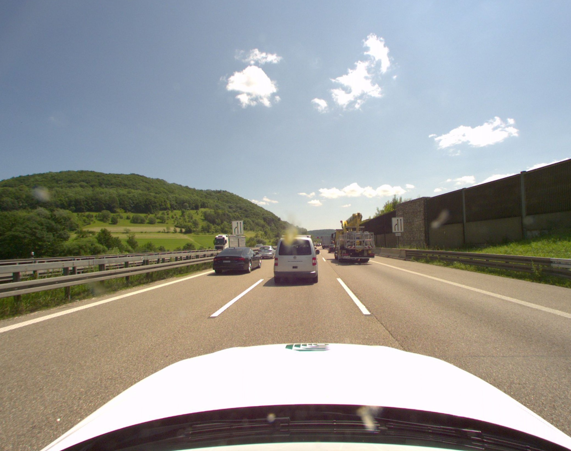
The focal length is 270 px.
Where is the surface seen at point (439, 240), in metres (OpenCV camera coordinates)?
(14.78, 1.39, 24.47)

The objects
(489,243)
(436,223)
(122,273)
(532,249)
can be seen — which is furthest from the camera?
(436,223)

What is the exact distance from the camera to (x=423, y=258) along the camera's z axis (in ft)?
63.4

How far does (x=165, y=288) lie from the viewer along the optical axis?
9.79 m

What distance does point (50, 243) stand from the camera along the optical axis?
78.4 meters

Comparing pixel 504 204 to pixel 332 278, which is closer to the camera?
pixel 332 278

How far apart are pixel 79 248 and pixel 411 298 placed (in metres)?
93.8

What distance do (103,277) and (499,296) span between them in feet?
40.0

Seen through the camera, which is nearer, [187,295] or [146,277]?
[187,295]

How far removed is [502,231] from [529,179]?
12.4 ft

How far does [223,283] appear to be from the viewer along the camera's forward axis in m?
10.8

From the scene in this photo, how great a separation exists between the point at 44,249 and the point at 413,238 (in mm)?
93488

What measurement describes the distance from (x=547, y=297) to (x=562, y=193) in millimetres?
12145

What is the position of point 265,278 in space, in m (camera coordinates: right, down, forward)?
(-0.84, 2.36, 11.86)

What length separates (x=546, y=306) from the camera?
18.1ft

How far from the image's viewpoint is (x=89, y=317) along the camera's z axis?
19.6ft

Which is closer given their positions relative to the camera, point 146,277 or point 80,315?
point 80,315

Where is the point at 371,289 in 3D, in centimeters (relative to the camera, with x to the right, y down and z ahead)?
(278, 204, 825)

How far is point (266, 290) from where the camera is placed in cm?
882

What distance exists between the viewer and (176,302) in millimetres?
7210

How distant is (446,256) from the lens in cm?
1625

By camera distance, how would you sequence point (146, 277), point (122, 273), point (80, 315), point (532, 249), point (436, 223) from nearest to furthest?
point (80, 315) → point (122, 273) → point (146, 277) → point (532, 249) → point (436, 223)

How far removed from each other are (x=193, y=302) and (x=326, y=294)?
373cm
